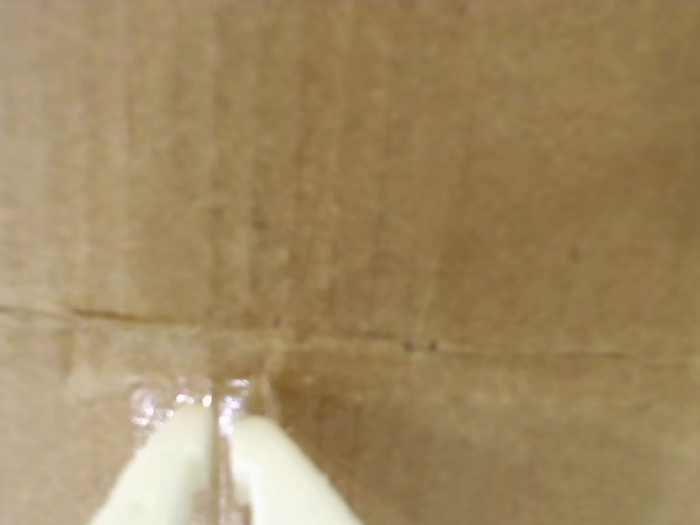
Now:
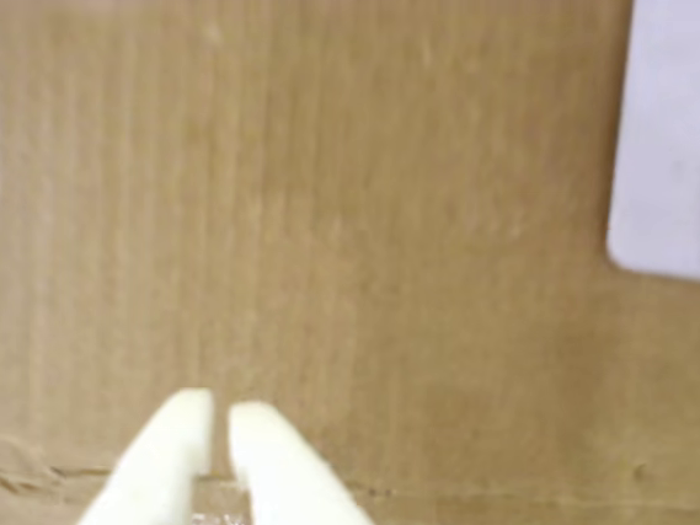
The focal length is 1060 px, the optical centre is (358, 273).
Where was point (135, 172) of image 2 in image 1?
out of view
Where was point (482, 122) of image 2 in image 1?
out of view
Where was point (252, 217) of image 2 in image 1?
out of view
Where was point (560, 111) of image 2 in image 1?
out of view
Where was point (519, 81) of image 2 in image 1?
out of view
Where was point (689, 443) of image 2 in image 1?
out of view
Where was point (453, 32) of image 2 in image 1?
out of view
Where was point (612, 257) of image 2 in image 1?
out of view
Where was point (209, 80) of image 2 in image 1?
out of view
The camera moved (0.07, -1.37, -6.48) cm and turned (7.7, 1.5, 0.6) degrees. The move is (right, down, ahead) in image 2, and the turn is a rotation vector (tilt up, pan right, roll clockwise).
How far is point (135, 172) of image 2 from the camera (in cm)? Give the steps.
Same point in image 1: out of view, so can't triangulate
Depth ≈ 17.5 cm
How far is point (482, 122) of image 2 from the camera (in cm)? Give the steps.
Same point in image 1: out of view, so can't triangulate
Depth ≈ 18.3 cm
